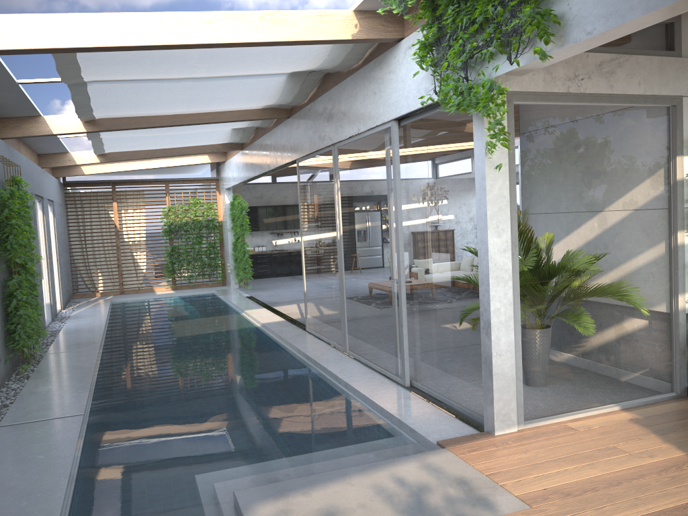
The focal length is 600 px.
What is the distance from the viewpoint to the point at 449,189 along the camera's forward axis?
5.22 metres

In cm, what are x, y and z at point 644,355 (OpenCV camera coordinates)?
(263, 85, 520)

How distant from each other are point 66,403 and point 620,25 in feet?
19.5

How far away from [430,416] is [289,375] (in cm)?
236

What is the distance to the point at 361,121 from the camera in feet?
22.1

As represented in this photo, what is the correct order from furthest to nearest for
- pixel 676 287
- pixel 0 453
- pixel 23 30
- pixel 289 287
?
pixel 289 287 > pixel 676 287 > pixel 0 453 > pixel 23 30

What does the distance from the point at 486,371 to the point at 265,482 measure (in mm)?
1876

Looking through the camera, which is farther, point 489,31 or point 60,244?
point 60,244

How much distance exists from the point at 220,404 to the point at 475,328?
2.77 metres

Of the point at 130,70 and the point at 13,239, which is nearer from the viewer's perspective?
the point at 130,70

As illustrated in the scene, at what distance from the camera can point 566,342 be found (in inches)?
193

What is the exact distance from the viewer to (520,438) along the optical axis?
15.0 ft

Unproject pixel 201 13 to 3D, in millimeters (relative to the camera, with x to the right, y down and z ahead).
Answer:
(-1191, -2053, 4996)

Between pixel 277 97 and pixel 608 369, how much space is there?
5635mm

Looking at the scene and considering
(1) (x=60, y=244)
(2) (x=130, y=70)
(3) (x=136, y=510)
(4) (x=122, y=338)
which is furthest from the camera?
(1) (x=60, y=244)

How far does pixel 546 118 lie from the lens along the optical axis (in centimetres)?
474

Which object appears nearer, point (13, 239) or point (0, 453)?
point (0, 453)

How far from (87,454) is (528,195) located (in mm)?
4172

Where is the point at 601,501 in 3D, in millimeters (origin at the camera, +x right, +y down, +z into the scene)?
(1523, 1440, 3522)

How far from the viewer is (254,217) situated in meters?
18.9

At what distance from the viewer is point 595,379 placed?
5030 millimetres

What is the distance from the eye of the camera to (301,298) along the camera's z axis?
13567 mm

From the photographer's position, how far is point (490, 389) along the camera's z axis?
466 cm
